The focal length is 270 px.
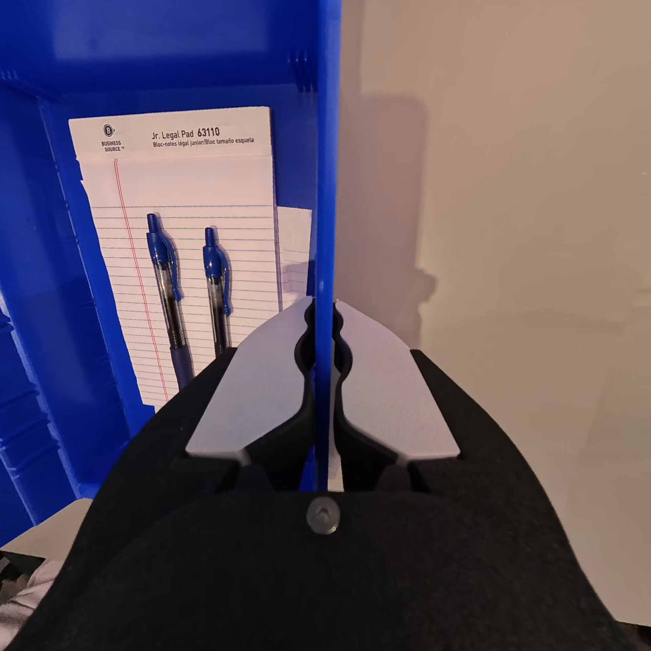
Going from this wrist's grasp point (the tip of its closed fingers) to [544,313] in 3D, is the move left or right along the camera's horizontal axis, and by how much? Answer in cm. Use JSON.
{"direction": "right", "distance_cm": 13.4}

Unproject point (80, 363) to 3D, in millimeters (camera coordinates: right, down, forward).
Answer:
(-182, 29, 203)

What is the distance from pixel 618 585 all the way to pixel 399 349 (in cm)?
34.0

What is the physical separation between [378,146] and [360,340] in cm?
11.8

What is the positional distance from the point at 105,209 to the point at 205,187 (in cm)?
7.5

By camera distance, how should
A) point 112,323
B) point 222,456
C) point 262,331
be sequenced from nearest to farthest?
point 222,456, point 262,331, point 112,323

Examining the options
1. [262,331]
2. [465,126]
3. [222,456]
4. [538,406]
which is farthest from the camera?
[538,406]

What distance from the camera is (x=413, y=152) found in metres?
0.150

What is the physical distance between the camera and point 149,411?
236mm

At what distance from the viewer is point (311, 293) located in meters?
0.179

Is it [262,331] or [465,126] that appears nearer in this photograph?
[262,331]

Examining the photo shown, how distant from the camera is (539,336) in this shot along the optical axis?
6.74 inches

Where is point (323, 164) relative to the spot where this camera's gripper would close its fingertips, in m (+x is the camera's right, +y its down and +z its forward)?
(0.000, -0.032, -0.071)

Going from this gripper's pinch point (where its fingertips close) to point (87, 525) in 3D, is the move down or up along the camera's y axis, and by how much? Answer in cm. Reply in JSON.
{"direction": "down", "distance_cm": 4.7}

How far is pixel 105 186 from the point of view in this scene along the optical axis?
0.175 m

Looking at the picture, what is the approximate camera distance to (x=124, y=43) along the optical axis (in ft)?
0.407

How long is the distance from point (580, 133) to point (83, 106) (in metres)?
0.274

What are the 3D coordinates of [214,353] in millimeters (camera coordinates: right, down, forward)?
(-82, 21, 203)

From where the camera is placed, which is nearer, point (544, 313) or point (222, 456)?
point (222, 456)

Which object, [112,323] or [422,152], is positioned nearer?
[422,152]

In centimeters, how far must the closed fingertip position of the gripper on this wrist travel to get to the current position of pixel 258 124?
10.6

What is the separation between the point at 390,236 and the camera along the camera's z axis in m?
0.166

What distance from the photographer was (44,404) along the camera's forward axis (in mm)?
184

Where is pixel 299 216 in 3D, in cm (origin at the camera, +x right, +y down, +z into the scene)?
(-1.5, -6.6, 16.5)

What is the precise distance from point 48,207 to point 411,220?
0.229m

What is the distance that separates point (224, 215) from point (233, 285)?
0.044m

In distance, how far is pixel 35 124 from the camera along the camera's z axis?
0.164 metres
